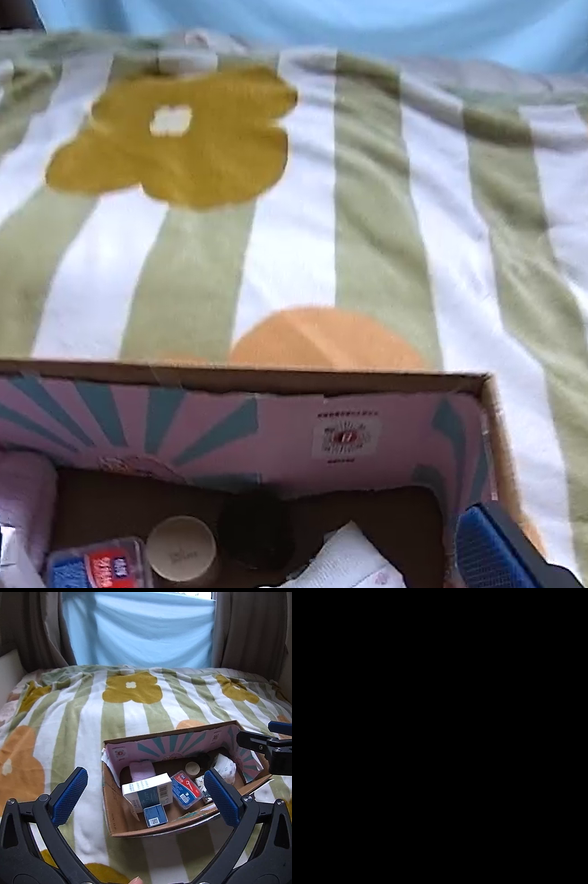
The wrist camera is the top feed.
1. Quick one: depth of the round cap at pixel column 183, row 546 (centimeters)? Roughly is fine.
about 26 centimeters
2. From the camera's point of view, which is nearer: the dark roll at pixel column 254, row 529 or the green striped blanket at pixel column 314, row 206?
the dark roll
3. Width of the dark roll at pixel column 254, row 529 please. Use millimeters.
about 39 millimeters
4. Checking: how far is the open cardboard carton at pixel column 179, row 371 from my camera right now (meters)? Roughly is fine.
about 0.23 meters
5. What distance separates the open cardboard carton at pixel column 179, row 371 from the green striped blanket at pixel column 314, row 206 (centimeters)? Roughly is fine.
about 26 centimeters
